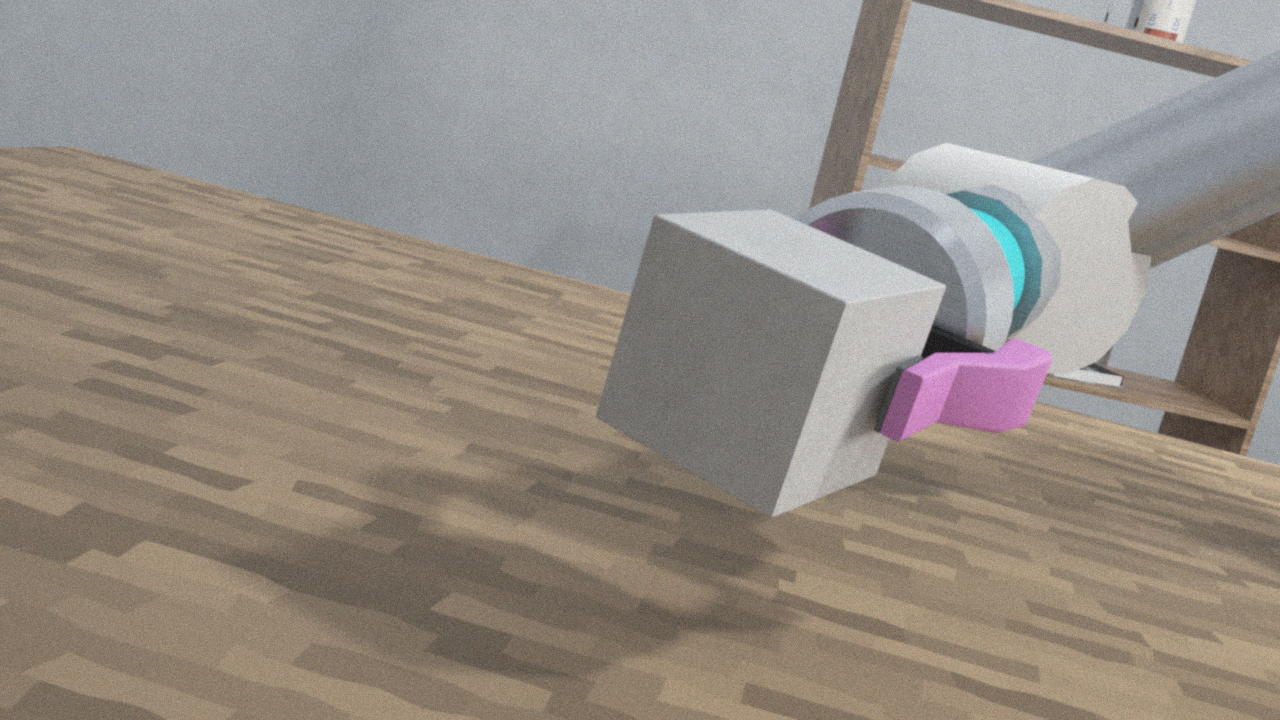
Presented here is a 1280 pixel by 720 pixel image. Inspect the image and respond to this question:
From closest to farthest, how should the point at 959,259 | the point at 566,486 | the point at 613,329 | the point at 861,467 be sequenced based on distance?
the point at 861,467 → the point at 959,259 → the point at 566,486 → the point at 613,329

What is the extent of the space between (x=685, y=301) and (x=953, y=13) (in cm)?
376.7

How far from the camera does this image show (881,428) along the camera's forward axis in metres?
0.35

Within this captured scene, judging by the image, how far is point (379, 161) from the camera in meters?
3.85

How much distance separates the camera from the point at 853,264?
1.143 feet

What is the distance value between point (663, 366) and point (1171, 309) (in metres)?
4.11

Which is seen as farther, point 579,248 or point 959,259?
point 579,248

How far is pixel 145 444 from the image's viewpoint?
41.8 centimetres

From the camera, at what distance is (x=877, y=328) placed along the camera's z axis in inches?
13.04

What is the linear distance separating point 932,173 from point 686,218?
26.6 centimetres

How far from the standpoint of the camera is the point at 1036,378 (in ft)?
1.26

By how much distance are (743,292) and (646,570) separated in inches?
4.76

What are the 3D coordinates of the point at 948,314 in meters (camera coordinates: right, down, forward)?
(0.094, -0.014, 0.409)

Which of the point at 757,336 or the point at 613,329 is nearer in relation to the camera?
the point at 757,336

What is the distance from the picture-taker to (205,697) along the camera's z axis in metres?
0.28

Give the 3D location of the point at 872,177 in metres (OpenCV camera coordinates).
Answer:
(0.685, -0.538, 3.955)

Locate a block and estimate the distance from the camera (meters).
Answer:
[763,353], 0.325 meters

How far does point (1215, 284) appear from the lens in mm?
2319
